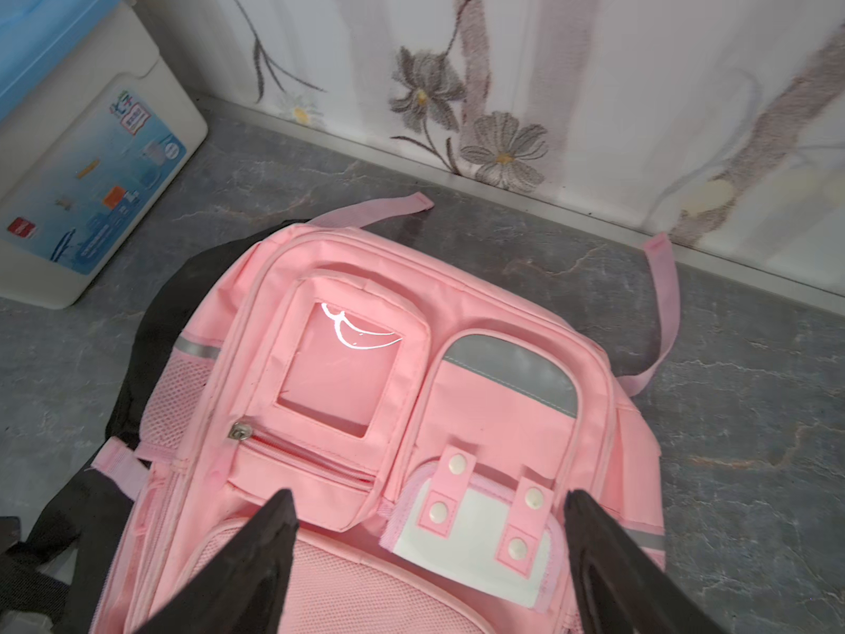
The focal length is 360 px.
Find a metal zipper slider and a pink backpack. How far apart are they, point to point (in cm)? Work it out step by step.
Metal zipper slider: at (240, 432), depth: about 24.5 cm
Pink backpack: at (366, 381), depth: about 26.3 cm
Gap in the image plane: about 8.9 cm
Depth gap = 26.3 - 24.5 = 1.8 cm
Distance = sqrt(gap in the image plane^2 + depth gap^2) = sqrt(8.9^2 + 1.8^2) = 9.1 cm
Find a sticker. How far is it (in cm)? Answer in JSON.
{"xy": [77, 201], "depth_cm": 36.6}
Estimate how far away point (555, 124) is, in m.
0.348
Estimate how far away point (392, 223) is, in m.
0.420
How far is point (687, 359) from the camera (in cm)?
34.0
